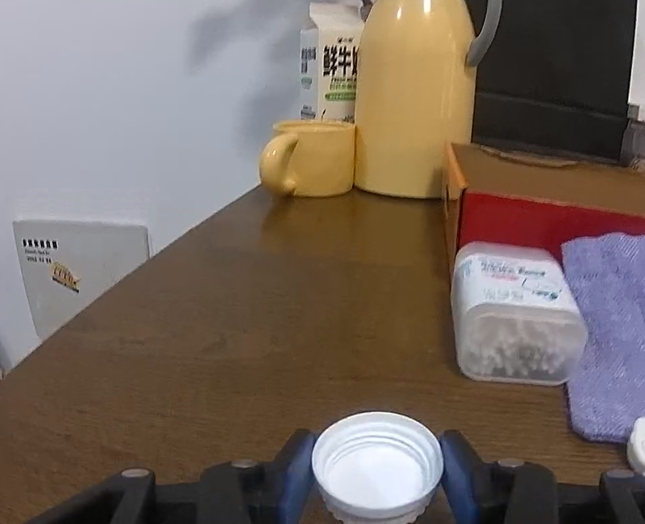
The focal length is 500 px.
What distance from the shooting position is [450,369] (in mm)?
248

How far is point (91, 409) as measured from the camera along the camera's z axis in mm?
217

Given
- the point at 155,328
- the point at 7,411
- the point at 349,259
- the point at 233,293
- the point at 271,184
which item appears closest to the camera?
the point at 7,411

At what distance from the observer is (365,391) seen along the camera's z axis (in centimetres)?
23.4

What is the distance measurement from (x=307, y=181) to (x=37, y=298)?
938 millimetres

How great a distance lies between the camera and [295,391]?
235mm

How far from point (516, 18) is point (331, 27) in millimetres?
252

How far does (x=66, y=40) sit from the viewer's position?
0.889 meters

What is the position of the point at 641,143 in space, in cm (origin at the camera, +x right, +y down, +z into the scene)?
(43.4, -17.8, 58.4)

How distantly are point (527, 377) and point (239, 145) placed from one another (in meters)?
0.744

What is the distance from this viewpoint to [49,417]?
0.687ft

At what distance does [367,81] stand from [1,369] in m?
1.392

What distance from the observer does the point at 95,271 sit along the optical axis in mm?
1055

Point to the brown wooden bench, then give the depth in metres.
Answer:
(194, 351), 0.268 metres

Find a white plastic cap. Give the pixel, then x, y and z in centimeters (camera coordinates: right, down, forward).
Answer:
(377, 479), at (1.4, 6.0, 12.9)

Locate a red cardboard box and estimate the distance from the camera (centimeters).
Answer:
(591,209), 28.8 centimeters

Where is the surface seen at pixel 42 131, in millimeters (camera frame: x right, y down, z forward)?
(-630, -304, 978)

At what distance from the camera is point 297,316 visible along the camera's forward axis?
0.998 ft

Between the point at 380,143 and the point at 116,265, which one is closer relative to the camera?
the point at 380,143

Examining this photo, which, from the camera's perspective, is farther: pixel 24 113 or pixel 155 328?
pixel 24 113
